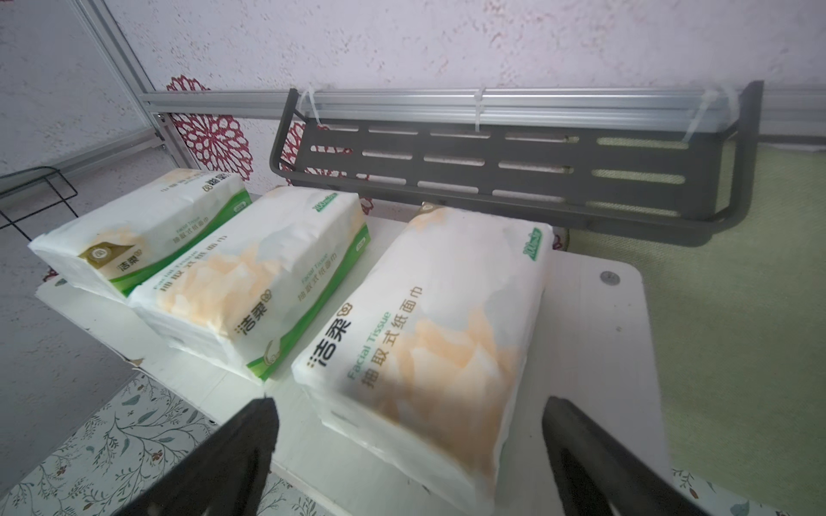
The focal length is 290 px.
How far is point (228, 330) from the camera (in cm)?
15.0
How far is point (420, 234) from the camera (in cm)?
17.2
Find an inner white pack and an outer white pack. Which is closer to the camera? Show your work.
Inner white pack: pixel (236, 298), depth ≈ 15.8 cm
Outer white pack: pixel (408, 373), depth ≈ 11.0 cm
Depths: 11.0 < 15.8
Answer: outer white pack
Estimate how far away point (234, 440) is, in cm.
7.6
